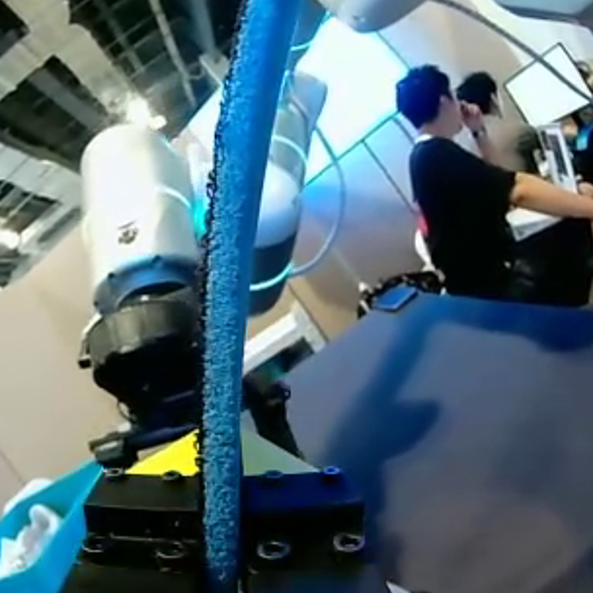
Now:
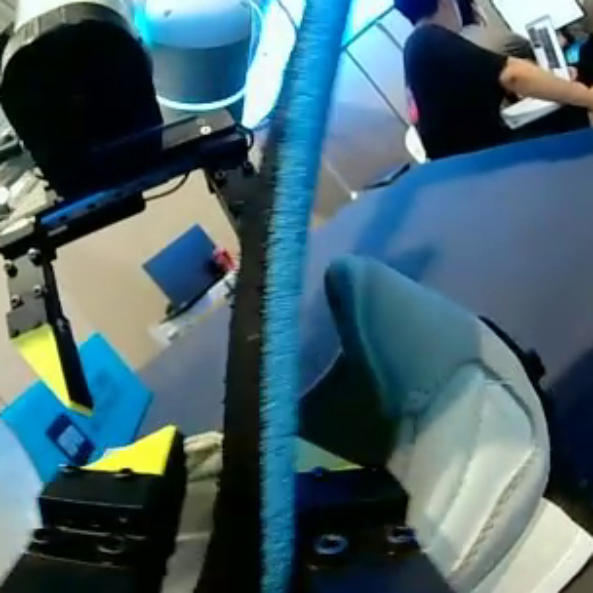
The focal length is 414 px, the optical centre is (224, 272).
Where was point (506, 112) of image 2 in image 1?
[512, 221]
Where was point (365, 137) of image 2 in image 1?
[375, 226]
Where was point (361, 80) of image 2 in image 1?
[375, 171]
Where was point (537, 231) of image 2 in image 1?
[514, 433]
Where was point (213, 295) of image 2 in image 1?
hidden
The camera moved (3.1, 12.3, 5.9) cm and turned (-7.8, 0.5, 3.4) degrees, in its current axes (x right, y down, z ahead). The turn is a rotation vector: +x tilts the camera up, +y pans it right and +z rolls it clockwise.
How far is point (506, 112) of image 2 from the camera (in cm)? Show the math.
In image 1: (512, 221)
Lens distortion: too large to triangulate
Depth ~ 94.9 cm
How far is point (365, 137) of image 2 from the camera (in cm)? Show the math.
In image 1: (375, 226)
Lens distortion: too large to triangulate
Depth ~ 190.6 cm
